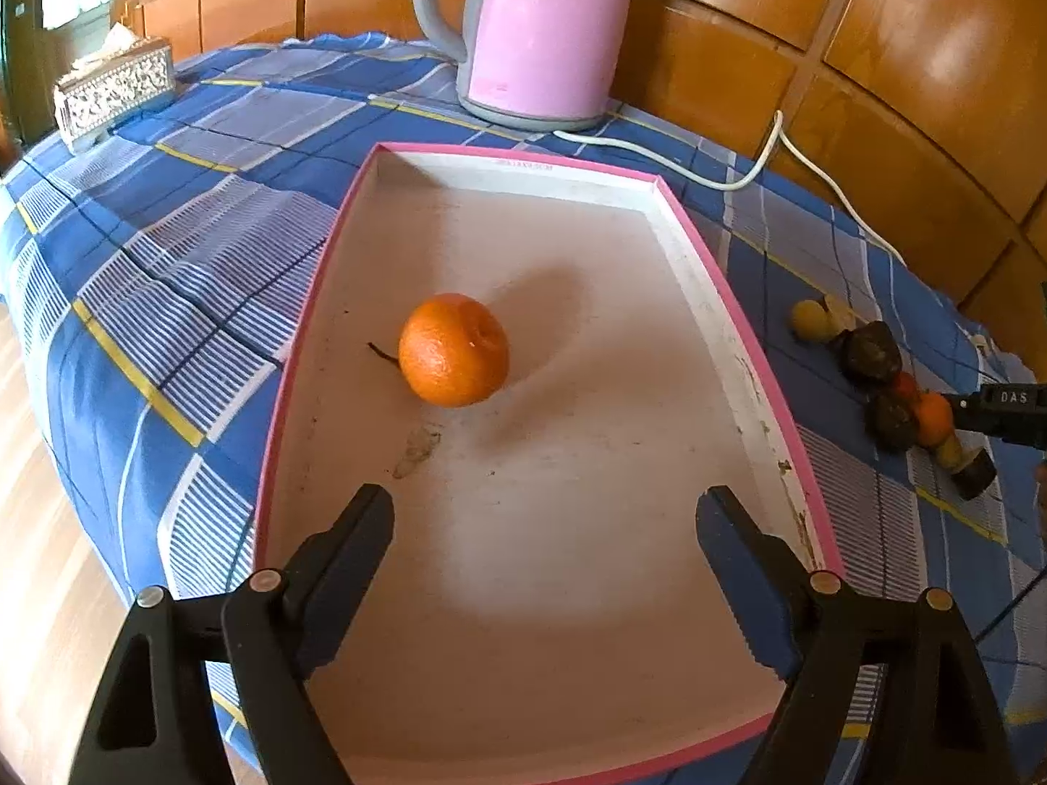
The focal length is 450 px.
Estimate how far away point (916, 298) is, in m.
0.346
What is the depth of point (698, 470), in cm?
17.2
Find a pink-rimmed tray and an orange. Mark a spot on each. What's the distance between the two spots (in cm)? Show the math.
Pink-rimmed tray: pixel (545, 637), depth ≈ 12.1 cm
Orange: pixel (452, 346), depth ≈ 14.1 cm
Offset across the image ≈ 9.6 cm
Depth offset = 14.1 - 12.1 = 2.0 cm
Total distance = sqrt(offset across the image^2 + depth offset^2) = sqrt(9.6^2 + 2.0^2) = 9.8 cm
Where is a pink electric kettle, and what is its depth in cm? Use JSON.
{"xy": [537, 49], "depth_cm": 29.3}
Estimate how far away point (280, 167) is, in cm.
25.9
